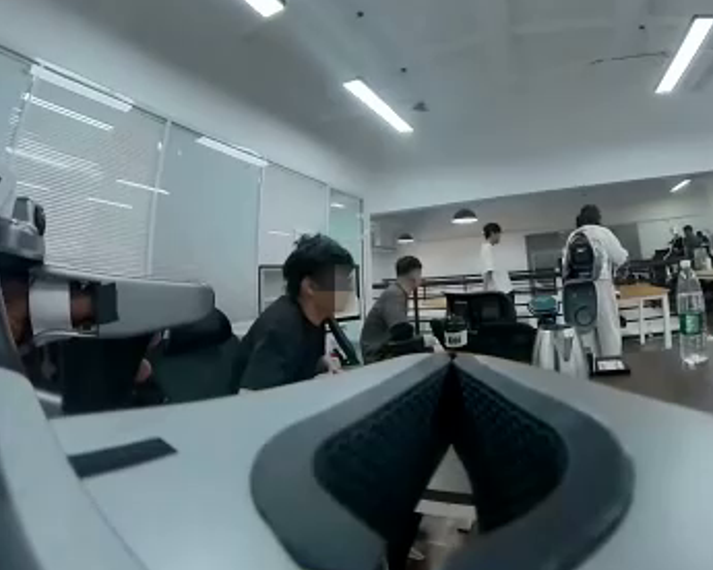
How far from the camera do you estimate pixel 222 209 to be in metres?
2.979

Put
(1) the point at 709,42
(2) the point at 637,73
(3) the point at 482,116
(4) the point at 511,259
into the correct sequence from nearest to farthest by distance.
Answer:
(1) the point at 709,42
(2) the point at 637,73
(3) the point at 482,116
(4) the point at 511,259

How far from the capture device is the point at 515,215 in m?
5.697

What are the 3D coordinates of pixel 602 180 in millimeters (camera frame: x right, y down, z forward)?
(3234, -1288, 3141)

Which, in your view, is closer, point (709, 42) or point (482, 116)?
point (709, 42)

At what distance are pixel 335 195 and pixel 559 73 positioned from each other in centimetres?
354.7

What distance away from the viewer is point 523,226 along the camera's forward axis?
222.56 inches

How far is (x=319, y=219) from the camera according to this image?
4078 mm

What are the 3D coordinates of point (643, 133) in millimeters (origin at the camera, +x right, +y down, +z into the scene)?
(3851, -1949, 2720)

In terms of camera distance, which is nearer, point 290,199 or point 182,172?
point 182,172

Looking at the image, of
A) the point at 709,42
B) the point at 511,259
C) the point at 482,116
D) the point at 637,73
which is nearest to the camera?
the point at 709,42

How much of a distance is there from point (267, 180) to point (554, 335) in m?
3.348

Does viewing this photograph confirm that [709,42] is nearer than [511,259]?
Yes

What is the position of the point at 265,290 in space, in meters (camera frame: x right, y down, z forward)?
(-0.708, 0.051, 2.577)

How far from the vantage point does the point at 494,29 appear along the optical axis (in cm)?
242.3

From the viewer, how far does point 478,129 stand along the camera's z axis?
13.357 feet

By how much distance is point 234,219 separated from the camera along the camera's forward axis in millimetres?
3090

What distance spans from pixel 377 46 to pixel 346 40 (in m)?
0.373

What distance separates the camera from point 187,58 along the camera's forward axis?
251.8 cm

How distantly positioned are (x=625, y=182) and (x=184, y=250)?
5.108 m

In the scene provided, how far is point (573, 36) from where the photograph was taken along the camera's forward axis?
2.194 meters

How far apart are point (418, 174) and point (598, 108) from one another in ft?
9.800

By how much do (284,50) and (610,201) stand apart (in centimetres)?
613.1
